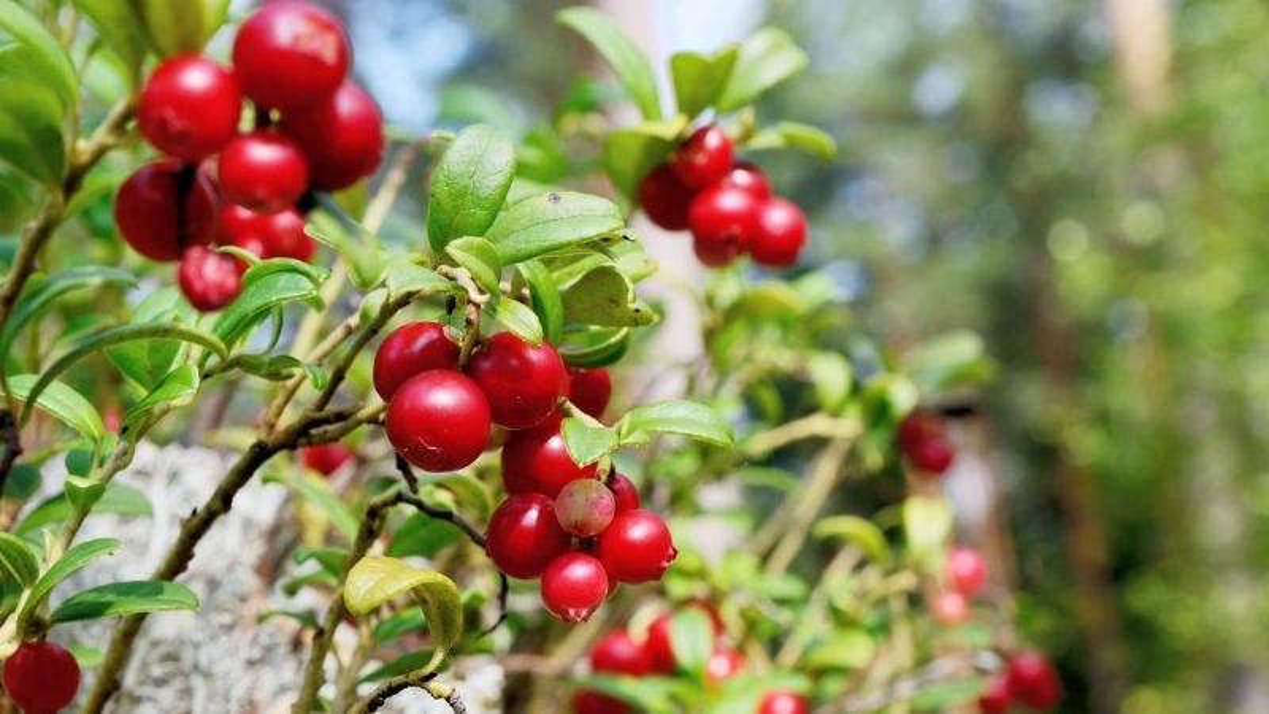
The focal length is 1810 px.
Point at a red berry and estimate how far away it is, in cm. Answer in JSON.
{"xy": [340, 137], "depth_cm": 15.0}
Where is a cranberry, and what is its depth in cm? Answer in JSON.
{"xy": [438, 421], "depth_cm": 13.0}
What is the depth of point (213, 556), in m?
0.202
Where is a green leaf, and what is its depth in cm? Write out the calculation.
Pixel: (124, 600)
Endpoints: (53, 610), (192, 592)
Apparent span = sqrt((192 - 53)**2 + (610 - 592)**2) = 140 px
Physical span ~ 1.1 cm
Distance from the camera = focal length * physical span / apparent span = 1810 * 1.1 / 140 = 14.2 cm
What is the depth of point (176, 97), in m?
0.141
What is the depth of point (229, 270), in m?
0.154
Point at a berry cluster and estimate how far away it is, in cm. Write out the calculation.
Pixel: (722, 203)
Endpoints: (659, 165), (800, 251)
Apparent span = sqrt((800 - 659)**2 + (251 - 165)**2) = 165 px
Physical span ~ 1.7 cm
Distance from the camera = focal length * physical span / apparent span = 1810 * 1.7 / 165 = 18.6 cm
